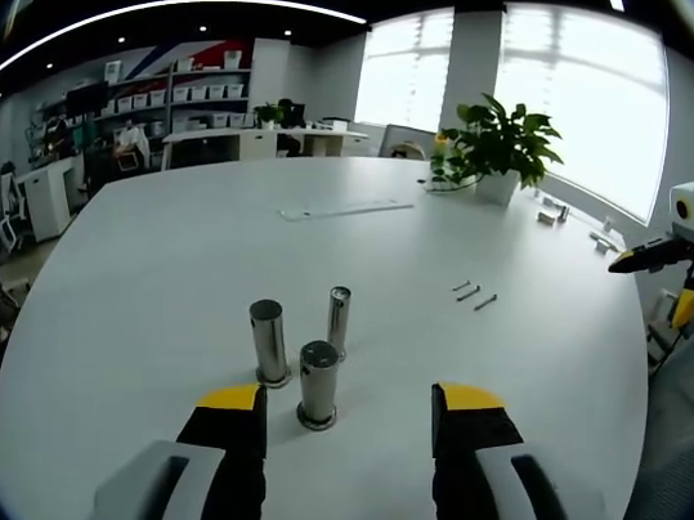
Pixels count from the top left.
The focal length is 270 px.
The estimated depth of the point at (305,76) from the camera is 4711 millimeters.
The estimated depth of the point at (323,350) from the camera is 130 millimeters.
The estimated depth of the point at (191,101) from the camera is 3568 millimeters.
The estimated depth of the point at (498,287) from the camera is 329 millimeters.
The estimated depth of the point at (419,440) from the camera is 146 millimeters.
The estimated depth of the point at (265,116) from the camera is 2857 millimeters.
